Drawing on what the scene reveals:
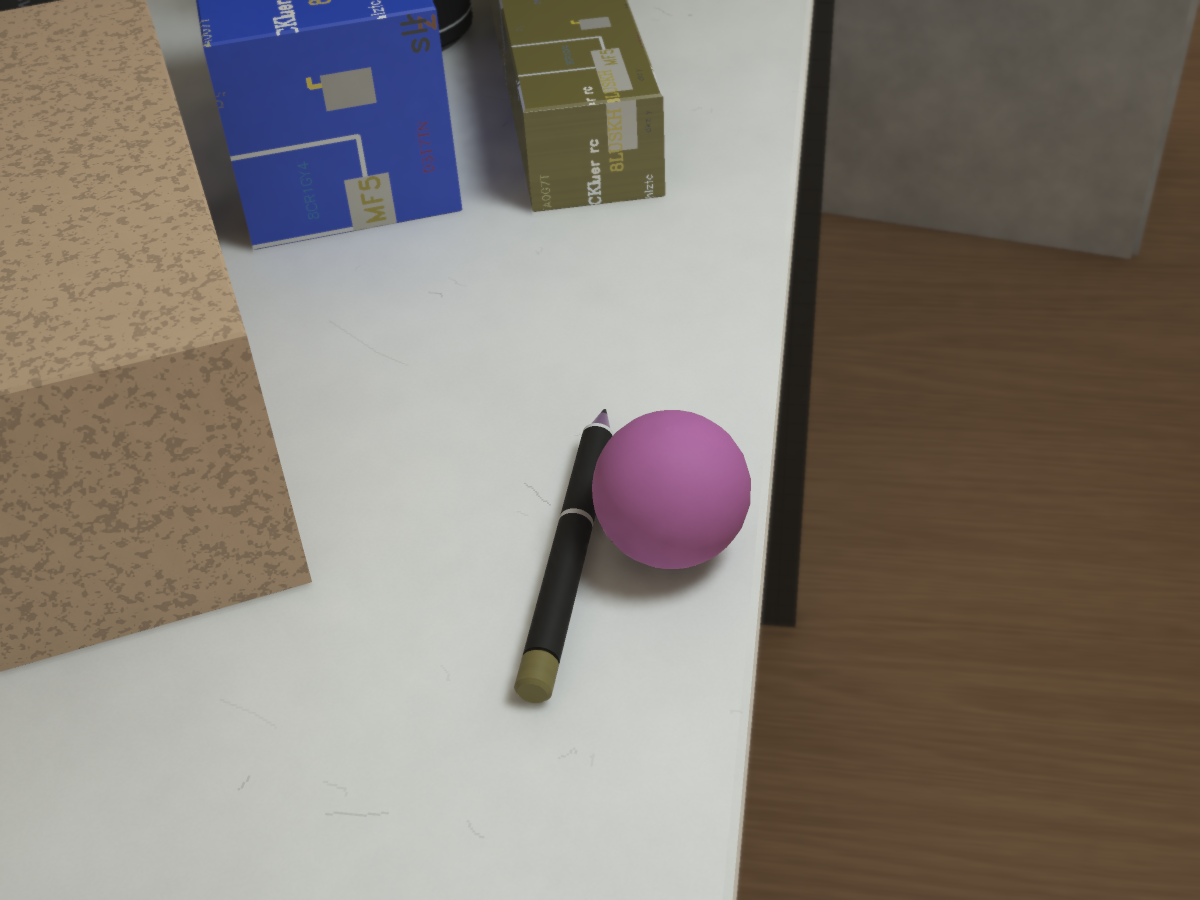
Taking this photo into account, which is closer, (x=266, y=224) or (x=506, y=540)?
(x=506, y=540)

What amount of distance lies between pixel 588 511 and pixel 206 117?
11.06 inches

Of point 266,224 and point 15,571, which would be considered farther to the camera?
point 266,224

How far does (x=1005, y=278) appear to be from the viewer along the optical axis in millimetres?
1636

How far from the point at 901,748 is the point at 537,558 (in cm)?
85.7

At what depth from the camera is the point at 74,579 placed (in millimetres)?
341

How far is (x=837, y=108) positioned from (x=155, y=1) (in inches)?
44.66

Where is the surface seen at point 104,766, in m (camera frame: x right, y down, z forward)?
(-0.114, 0.073, 0.329)

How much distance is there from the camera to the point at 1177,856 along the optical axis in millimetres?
1074

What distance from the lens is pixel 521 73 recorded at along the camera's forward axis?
48.9 centimetres

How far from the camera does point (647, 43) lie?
1.932 ft

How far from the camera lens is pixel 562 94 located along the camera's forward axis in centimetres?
47.7

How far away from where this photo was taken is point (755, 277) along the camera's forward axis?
461mm

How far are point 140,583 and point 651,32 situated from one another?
34.9cm

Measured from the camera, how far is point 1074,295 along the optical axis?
1606 millimetres

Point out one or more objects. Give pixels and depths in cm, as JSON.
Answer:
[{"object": "ball", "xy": [671, 489], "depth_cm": 34.0}, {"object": "box", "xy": [332, 113], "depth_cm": 46.2}]

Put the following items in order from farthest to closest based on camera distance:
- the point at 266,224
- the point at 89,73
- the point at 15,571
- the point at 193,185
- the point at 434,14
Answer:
the point at 266,224, the point at 434,14, the point at 89,73, the point at 193,185, the point at 15,571

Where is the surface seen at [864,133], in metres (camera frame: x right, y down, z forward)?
(0.307, -0.367, 1.664)
